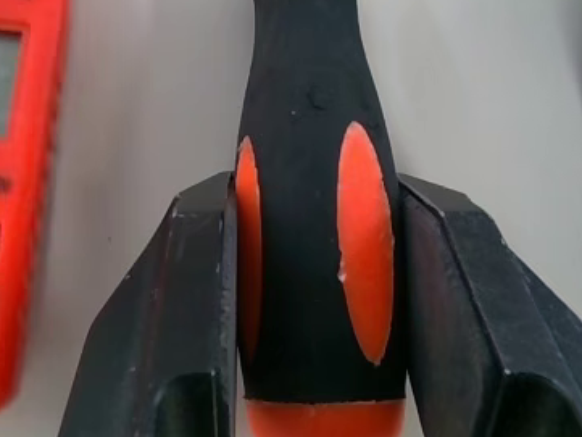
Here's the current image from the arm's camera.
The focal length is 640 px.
which nearer the spot at pixel x=324, y=112 vs the spot at pixel x=241, y=13: The spot at pixel x=324, y=112
which nearer the spot at pixel x=474, y=45 vs the spot at pixel x=266, y=307: The spot at pixel x=266, y=307
distance from camera to the spot at pixel x=371, y=271: 80 millimeters
the spot at pixel x=429, y=215 depth (from camera): 78 millimeters
distance between the spot at pixel x=324, y=112 and the spot at pixel x=241, y=13: 34 millimeters
